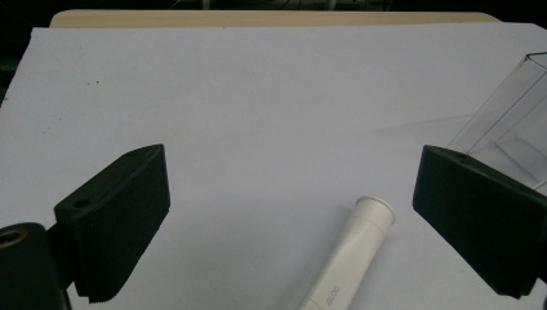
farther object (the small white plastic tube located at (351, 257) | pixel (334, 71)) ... pixel (334, 71)
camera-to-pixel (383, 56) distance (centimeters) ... 36.1
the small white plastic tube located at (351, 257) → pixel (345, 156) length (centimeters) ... 9.8
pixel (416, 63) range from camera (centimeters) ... 35.9
